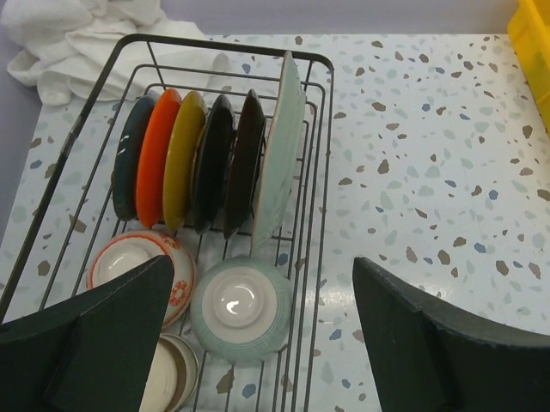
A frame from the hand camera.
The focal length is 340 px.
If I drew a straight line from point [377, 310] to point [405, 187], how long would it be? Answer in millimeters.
Around 361mm.
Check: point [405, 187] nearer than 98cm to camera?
Yep.
